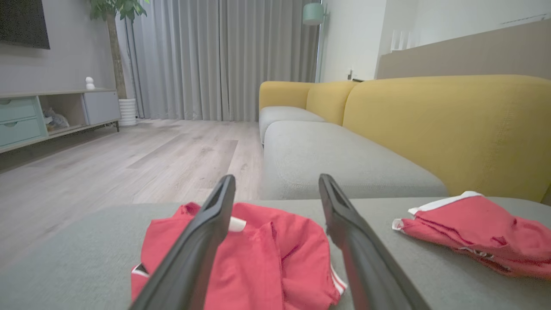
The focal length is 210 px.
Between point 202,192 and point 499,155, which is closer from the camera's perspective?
point 499,155

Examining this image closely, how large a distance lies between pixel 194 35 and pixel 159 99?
113.3 centimetres

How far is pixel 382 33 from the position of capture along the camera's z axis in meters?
1.649

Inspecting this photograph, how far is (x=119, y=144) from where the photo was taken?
200.0cm

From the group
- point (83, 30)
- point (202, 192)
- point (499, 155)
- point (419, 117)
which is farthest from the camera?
point (83, 30)

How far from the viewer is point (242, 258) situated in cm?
22.7

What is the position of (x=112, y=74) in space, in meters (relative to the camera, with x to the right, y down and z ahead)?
(-2.160, -1.201, 2.705)

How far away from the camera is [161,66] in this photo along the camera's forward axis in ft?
10.523

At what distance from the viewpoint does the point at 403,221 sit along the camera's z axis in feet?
1.031

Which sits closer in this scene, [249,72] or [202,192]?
[202,192]

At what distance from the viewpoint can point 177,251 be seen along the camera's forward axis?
0.205ft

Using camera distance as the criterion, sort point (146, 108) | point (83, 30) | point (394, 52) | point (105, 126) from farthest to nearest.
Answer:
1. point (146, 108)
2. point (105, 126)
3. point (83, 30)
4. point (394, 52)

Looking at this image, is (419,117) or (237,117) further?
(237,117)

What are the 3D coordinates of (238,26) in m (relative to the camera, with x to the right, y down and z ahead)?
(-0.575, -2.107, 3.151)

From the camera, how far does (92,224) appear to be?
347 mm

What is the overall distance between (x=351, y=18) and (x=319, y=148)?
211.9 cm

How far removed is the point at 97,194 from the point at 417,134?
1.612 metres

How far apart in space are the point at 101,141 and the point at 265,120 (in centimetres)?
166.2

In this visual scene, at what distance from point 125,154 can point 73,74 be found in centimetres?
132.2

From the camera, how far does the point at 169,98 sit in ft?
11.039

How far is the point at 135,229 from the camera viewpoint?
332 millimetres

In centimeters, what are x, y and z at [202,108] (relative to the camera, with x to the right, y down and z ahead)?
(-122.4, -92.9, 347.6)

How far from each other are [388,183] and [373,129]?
0.672 metres
